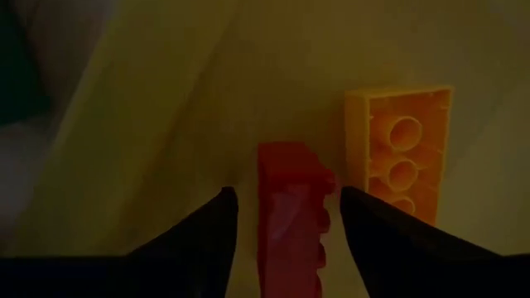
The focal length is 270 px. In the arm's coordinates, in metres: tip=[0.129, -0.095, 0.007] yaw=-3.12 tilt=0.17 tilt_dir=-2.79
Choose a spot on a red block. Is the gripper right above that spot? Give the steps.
Red block: at (296, 182)
Spot straight below the gripper: (291, 198)
Gap right in the picture ≈ -0.005 m
Gap up in the picture ≈ 0.016 m
Picture right, in the arm's axes = (cos(yaw), sin(yaw)) = (cos(-3.12), sin(-3.12)) = (-1.000, -0.022)
Picture up, in the arm's axes = (-sin(yaw), cos(yaw)) = (0.022, -1.000)
Move = gap right × picture right + gap up × picture up = -0.005 × (-1.000, -0.022) + 0.016 × (0.022, -1.000) = (0.005, -0.016) m
New position = tip + move = (0.129, -0.095) + (0.005, -0.016) = (0.134, -0.111) m
Length of the move = √(0.005² + (-0.016)²) = 0.017 m
Lined up (within 0.02 m)? 0.017 < 0.02, so yes
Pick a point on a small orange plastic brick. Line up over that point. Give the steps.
Small orange plastic brick: at (396, 117)
Spot straight below the gripper: (291, 198)
Gap right in the picture ≈ 0.033 m
Gap up in the picture ≈ 0.034 m
Picture right, in the arm's axes = (cos(yaw), sin(yaw)) = (cos(-3.12), sin(-3.12)) = (-1.000, -0.022)
Picture up, in the arm's axes = (-sin(yaw), cos(yaw)) = (0.022, -1.000)
Move = gap right × picture right + gap up × picture up = 0.033 × (-1.000, -0.022) + 0.034 × (0.022, -1.000) = (-0.032, -0.035) m
New position = tip + move = (0.129, -0.095) + (-0.032, -0.035) = (0.097, -0.130) m
Length of the move = √((-0.032)² + (-0.035)²) = 0.047 m
Lined up before moving (within 0.02 m)? 0.047 ≥ 0.02, so no
